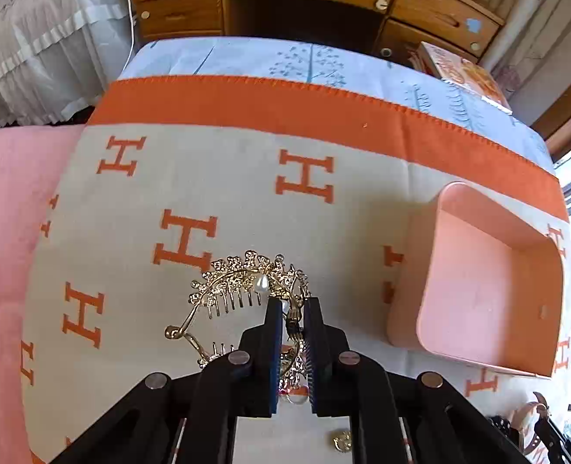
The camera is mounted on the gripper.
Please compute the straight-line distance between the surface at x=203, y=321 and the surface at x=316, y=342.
4.3 inches

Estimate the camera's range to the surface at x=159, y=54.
10.4 inches

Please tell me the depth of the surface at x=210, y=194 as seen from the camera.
7.9 inches

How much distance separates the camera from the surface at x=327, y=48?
11.0 inches

